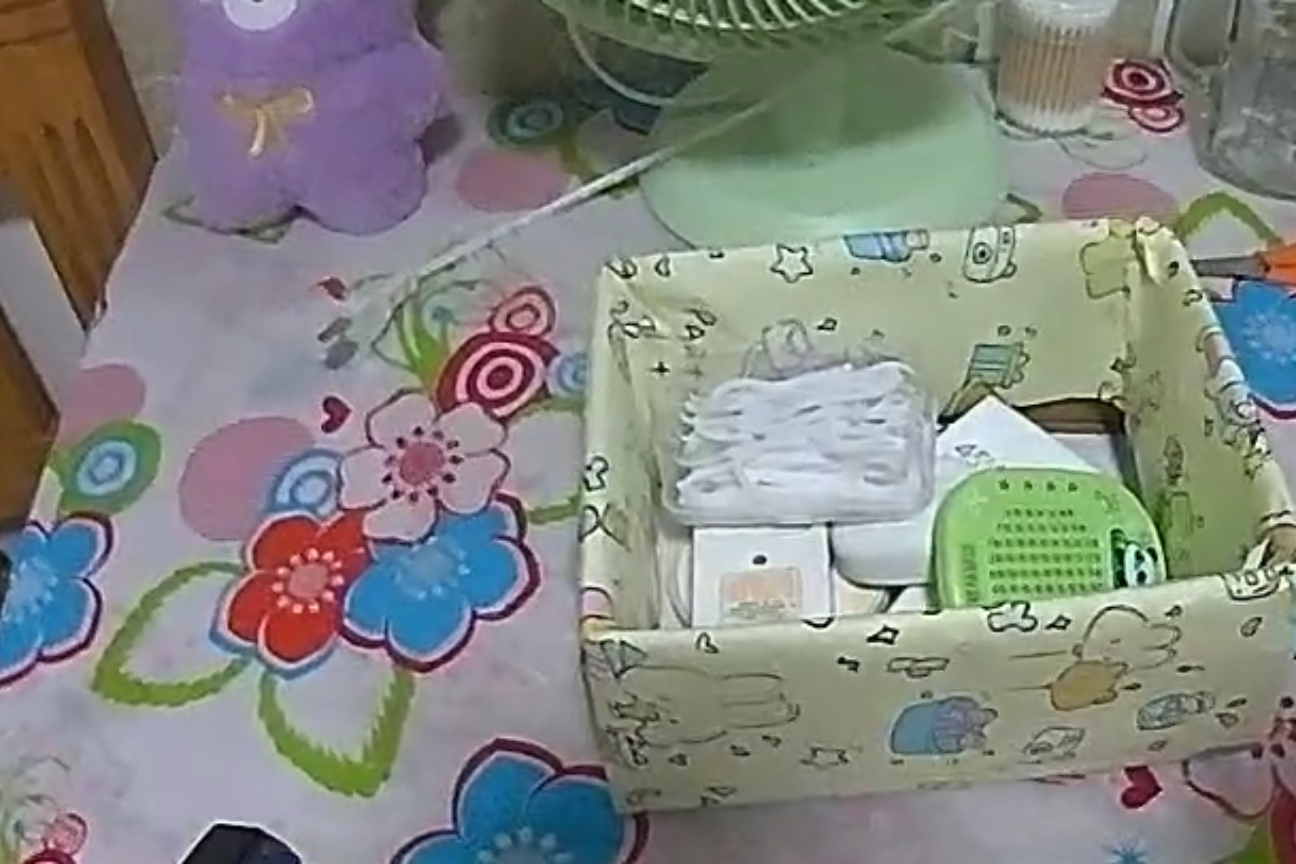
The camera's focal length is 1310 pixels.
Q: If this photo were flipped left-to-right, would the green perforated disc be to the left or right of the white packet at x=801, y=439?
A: Left
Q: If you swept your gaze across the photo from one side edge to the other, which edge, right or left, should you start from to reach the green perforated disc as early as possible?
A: Right
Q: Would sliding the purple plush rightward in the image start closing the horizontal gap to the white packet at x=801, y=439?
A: Yes
